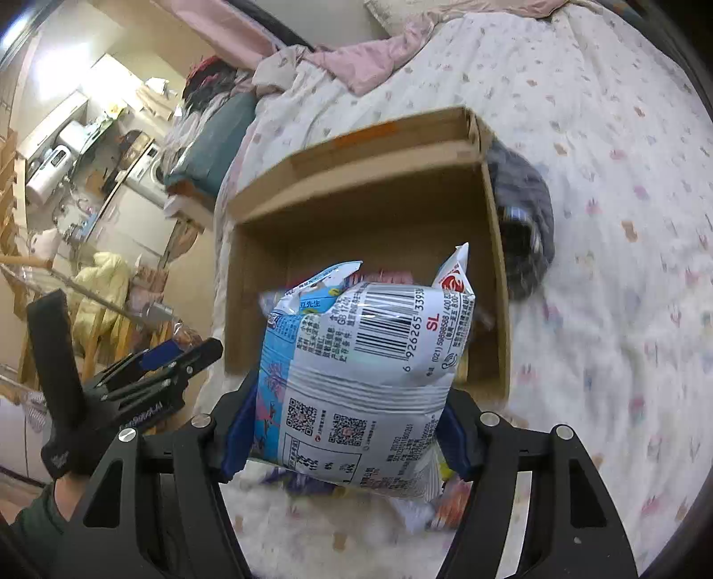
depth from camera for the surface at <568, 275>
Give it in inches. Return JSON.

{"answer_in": 8.5}

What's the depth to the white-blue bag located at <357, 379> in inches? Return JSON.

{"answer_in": 3.0}

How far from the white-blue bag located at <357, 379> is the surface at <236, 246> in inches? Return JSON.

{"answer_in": 11.2}

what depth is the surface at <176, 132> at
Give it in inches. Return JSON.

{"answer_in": 27.7}

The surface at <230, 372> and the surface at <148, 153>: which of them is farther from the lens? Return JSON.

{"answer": "surface at <148, 153>"}

